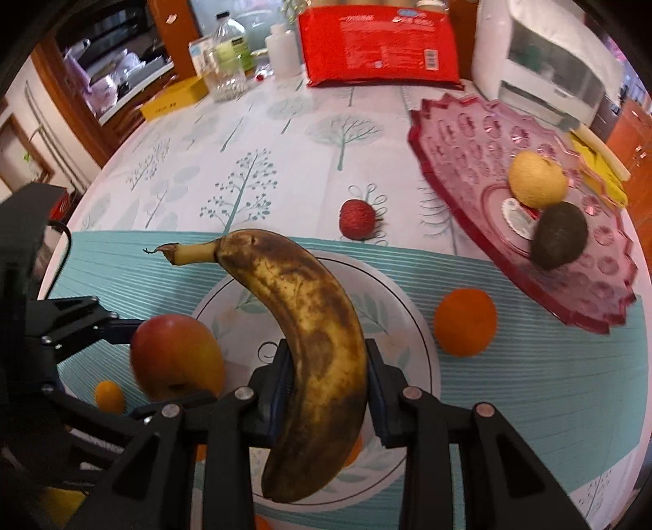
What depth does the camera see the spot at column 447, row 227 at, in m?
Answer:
0.202 m
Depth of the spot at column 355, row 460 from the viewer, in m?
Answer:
0.136 m
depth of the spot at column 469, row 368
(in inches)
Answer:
6.0 in
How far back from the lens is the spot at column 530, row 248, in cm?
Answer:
17.4 cm
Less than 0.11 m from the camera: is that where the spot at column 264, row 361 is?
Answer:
no
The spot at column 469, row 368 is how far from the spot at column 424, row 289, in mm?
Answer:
71 mm
